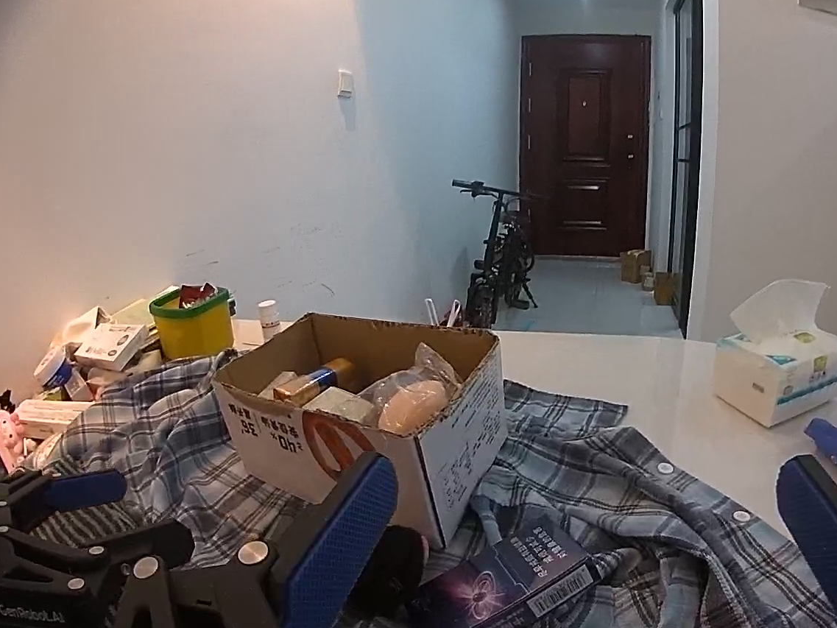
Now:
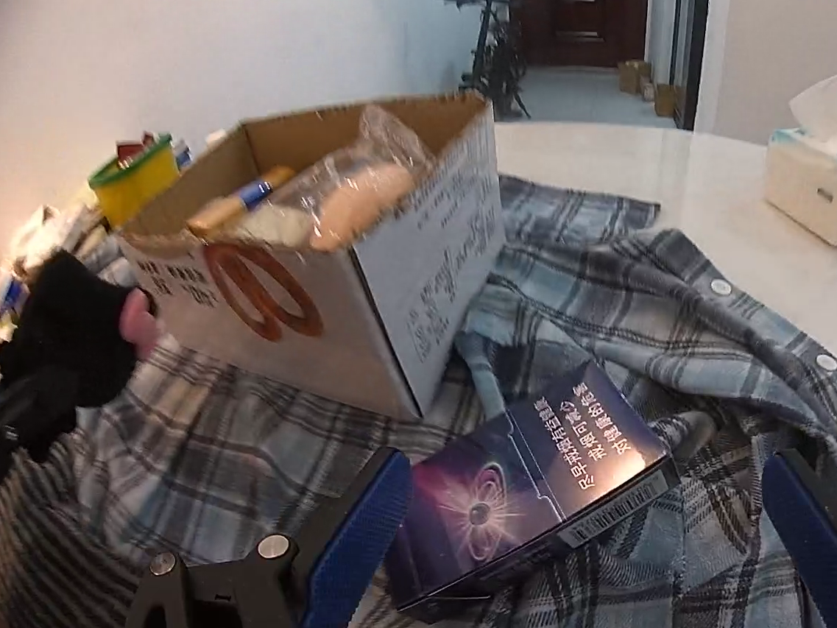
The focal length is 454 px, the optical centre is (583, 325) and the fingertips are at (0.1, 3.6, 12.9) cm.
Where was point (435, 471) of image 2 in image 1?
[451, 579]
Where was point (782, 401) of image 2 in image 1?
[680, 537]
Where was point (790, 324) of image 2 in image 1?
[717, 491]
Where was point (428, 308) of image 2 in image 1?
[454, 477]
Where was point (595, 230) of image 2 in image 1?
[574, 427]
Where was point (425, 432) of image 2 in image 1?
[447, 558]
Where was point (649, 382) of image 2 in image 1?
[599, 530]
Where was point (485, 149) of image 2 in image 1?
[494, 373]
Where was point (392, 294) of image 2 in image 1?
[435, 467]
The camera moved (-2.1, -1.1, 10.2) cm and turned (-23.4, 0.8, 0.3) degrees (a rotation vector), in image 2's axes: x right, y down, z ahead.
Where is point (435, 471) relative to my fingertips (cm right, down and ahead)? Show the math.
Match in image 1: (451, 579)
Lens distortion: too large to triangulate
Depth ≈ 13.7 cm
Right of the camera ≈ -4.8 cm
Down from the camera ≈ 4.8 cm
From the fingertips = (right, down, depth) - fingertips = (-4.8, 4.8, 13.7) - (0.1, 3.6, 12.9) = (-4.9, 1.2, 0.8) cm
Between the fingers? maybe
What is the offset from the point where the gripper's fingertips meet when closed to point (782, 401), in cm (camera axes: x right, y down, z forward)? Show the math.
Match in image 1: (680, 537)
Lens distortion: large, but it has little effect on this depth
With the camera's turn undone = (680, 537) rotated by (23.4, -0.8, -0.3) degrees = (665, 337)
Parallax in x = 665 - 782 = -117 px
Pixels from centre = 665 - 583 = 82 px
Depth = (focal length × move right - pixels from centre × move ahead) / parallax = (454 × (-2.1) - 82 × 10.2) / (-117) = (-953.4 - 836.4) / (-117) = -1789.8 / (-117) = 15.3 cm
Right of the camera ≈ 7.3 cm
Down from the camera ≈ 2.8 cm
From the fingertips = (right, down, depth) - fingertips = (7.3, 2.8, 15.3) - (0.1, 3.6, 12.9) = (7.2, -0.8, 2.4) cm
Between the fingers? no
